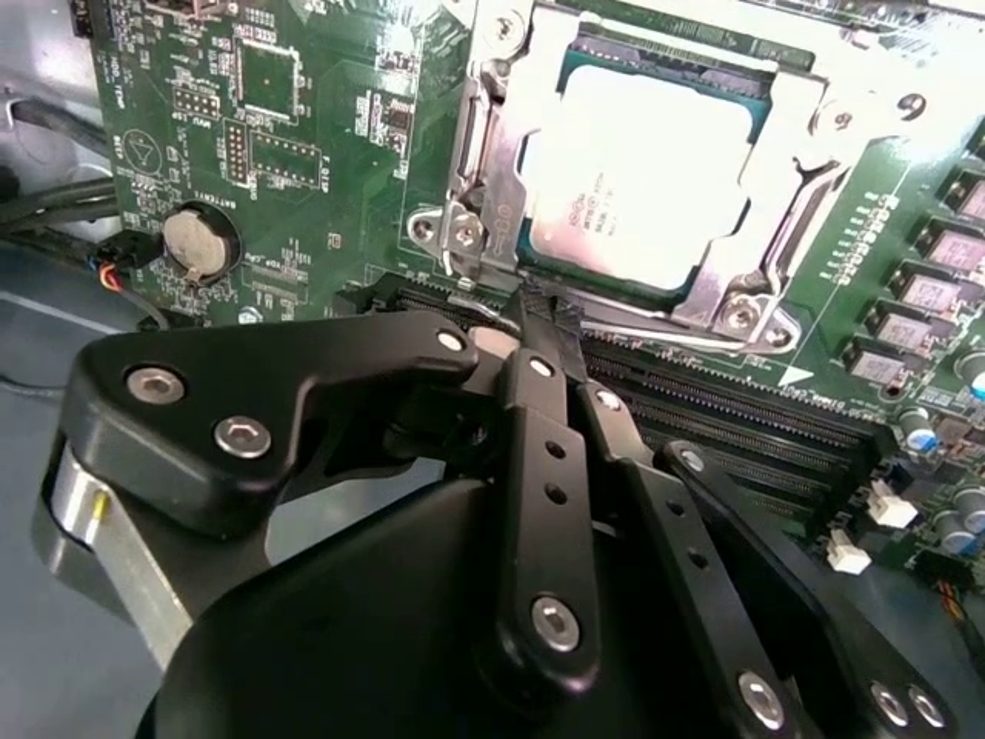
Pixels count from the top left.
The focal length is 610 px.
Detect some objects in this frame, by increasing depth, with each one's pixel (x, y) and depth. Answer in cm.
silver CPU processor: [674, 182], 13.1 cm
cylindrical capacitor: [970, 368], 14.0 cm
cylindrical capacitor: [918, 433], 14.8 cm
white plastic connector: [888, 510], 15.0 cm
green motherboard: [317, 128], 15.3 cm
cylindrical capacitor: [970, 502], 15.9 cm
cylindrical capacitor: [956, 539], 16.2 cm
white plastic connector: [844, 558], 16.2 cm
black cable: [22, 390], 17.2 cm
black cable: [88, 136], 18.6 cm
black cable: [100, 208], 19.5 cm
black cable: [23, 207], 19.9 cm
black cable: [74, 251], 21.7 cm

